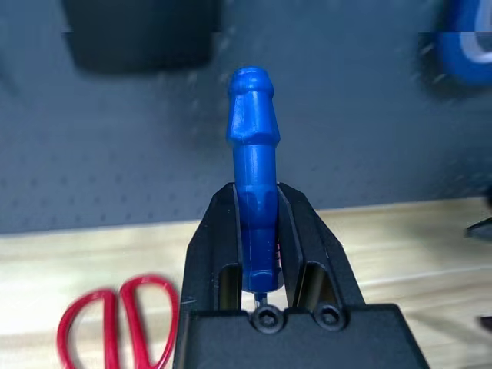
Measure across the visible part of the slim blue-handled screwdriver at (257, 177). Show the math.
Real size ≈ 9.0 cm
Edge pixels: (246, 68), (269, 291)
Size in the image = √((269 − 246)² + (291 − 68)²) = 224 px
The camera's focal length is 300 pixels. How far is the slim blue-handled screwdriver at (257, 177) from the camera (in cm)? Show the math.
Depth = focal length × real size ÷ size in the image = 300 × 9.0 ÷ 224 = 12.1 cm
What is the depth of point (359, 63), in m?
0.243
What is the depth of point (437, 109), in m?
0.292
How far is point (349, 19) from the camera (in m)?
0.219
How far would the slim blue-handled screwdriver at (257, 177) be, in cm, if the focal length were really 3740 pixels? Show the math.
Depth = focal length × real size ÷ size in the image = 3740 × 9.0 ÷ 224 = 150.3 cm
